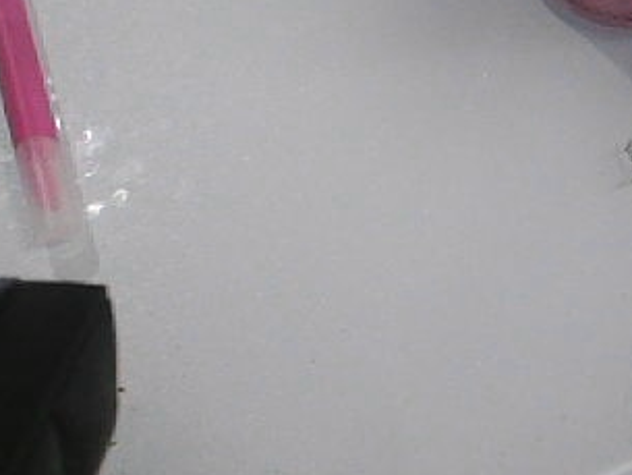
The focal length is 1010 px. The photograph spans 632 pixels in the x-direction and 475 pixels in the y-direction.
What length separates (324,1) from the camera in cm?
39.2

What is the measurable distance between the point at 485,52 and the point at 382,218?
0.079m

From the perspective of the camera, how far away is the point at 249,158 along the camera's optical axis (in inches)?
14.53

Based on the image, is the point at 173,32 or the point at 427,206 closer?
the point at 427,206

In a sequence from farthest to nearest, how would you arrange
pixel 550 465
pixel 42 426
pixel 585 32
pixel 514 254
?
1. pixel 585 32
2. pixel 514 254
3. pixel 550 465
4. pixel 42 426

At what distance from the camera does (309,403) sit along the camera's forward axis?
0.338 meters

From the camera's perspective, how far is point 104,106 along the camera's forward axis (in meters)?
0.378

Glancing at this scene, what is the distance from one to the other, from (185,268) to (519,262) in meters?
0.115

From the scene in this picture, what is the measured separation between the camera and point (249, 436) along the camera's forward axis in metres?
0.335

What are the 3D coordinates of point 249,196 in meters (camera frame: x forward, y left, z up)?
(0.364, 0.023, 0.015)

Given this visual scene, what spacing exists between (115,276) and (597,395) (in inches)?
6.54

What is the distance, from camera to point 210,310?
35.0cm

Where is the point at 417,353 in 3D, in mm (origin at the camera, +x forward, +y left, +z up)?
(343, -34, -38)

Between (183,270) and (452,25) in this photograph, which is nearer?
(183,270)

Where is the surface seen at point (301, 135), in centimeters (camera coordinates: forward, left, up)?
(37.2, 0.5, 3.7)

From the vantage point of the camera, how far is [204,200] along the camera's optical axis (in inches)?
14.33

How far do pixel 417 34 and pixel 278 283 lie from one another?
0.111m

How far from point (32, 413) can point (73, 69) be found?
310 mm

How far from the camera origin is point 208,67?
383mm

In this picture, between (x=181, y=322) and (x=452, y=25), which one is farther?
(x=452, y=25)

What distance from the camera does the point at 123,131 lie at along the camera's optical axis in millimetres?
374

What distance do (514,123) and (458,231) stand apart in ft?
0.158

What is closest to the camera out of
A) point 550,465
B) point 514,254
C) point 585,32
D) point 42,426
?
point 42,426
